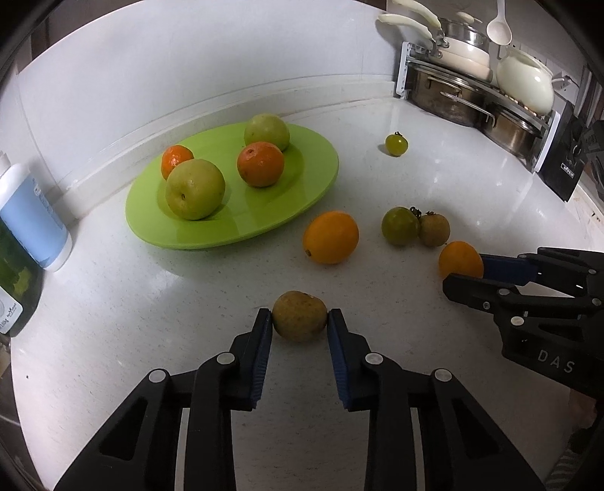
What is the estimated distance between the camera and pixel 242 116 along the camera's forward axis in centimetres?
29.0

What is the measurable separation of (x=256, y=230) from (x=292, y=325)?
0.07 m

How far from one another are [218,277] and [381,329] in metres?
0.11

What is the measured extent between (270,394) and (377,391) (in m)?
0.07

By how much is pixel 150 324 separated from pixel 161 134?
0.788ft

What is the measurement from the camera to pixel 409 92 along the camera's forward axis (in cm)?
43.6

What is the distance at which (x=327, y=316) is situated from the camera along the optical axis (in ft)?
0.38

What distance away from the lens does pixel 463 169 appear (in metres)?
0.24

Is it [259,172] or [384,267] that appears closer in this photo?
[384,267]

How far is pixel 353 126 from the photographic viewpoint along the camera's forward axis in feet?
1.00

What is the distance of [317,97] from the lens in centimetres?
34.4

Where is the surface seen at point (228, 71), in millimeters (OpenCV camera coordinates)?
(-99, -259, 238)

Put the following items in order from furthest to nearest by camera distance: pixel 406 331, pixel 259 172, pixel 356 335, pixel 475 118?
pixel 475 118 → pixel 259 172 → pixel 406 331 → pixel 356 335

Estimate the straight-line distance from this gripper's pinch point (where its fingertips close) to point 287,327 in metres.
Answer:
0.02

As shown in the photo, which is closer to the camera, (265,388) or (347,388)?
(347,388)

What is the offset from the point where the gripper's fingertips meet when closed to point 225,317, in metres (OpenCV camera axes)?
(-0.045, 0.002, 0.003)

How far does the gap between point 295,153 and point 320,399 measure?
0.728 ft

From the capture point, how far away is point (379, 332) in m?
0.12

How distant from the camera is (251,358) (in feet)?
0.26

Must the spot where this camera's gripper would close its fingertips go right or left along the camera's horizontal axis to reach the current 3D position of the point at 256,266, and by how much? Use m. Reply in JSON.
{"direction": "left", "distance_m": 0.029}

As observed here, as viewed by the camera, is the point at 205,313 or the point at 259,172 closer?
the point at 205,313

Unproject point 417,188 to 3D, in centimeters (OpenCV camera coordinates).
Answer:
(12.1, -7.0, 20.9)

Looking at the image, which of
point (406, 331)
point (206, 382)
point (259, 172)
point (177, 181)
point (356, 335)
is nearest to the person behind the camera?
point (206, 382)

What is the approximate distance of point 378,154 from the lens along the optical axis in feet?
0.82

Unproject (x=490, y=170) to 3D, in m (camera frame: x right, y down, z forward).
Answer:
(0.303, -0.136, 0.255)

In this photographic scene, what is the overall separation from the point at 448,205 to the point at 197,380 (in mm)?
243

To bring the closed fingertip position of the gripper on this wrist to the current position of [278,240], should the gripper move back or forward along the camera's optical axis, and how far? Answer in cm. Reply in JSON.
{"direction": "forward", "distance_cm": 3.8}
